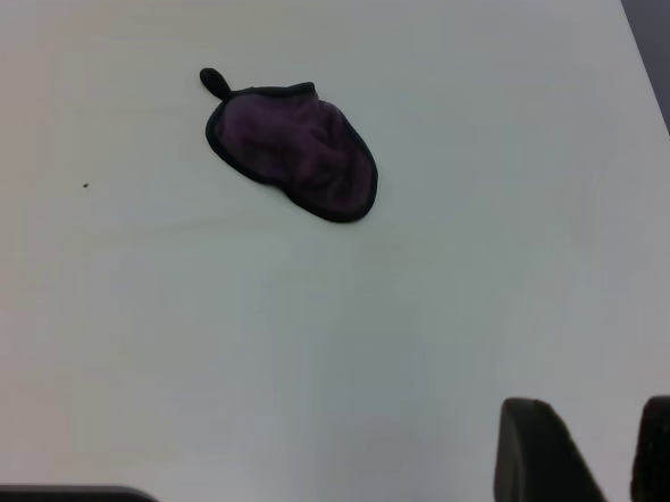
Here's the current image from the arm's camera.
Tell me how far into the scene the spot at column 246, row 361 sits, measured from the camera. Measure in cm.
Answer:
The camera is separated from the spot at column 246, row 361 by 50.4 centimeters.
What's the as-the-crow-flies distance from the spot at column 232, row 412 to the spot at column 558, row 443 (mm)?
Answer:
A straight line from the spot at column 232, row 412 to the spot at column 558, row 443 would be 401 millimeters long.
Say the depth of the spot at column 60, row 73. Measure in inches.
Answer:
From the viewpoint of this photo, the spot at column 60, row 73 is 25.3 inches away.
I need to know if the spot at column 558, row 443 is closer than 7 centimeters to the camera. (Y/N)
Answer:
N
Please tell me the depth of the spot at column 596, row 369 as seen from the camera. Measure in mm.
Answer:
In this image, the depth of the spot at column 596, row 369 is roughly 525 millimeters.
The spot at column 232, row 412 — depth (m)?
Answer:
The spot at column 232, row 412 sits 0.483 meters from the camera.
